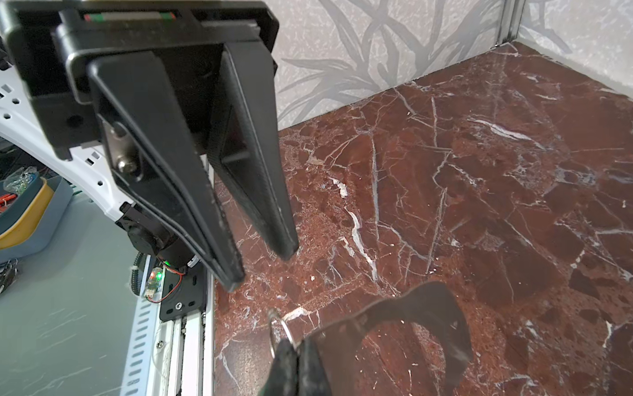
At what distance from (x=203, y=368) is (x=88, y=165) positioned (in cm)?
27.9

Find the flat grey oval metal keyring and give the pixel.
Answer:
(448, 319)

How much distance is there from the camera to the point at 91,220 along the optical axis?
61.2 cm

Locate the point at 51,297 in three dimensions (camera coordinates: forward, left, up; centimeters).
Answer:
(50.5, 47.4, -16.6)

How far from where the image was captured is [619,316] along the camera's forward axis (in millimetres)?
333

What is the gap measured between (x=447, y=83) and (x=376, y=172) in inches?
10.67

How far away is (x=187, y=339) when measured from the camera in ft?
1.338

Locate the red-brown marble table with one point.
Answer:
[568, 190]

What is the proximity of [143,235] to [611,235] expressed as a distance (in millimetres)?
574

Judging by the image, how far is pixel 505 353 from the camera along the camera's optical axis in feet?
1.090

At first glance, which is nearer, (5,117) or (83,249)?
(5,117)

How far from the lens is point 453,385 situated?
32.4 cm

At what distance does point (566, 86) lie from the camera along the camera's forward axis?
1.809 ft

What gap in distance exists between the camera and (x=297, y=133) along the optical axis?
25.38 inches

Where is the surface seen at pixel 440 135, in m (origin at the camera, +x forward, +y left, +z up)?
(0.545, -0.217, 0.105)

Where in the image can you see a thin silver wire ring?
[280,326]

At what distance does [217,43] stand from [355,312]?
1.138 ft

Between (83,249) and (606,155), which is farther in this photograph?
(83,249)

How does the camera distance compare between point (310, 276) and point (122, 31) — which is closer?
point (122, 31)

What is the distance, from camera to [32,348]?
1.470 ft
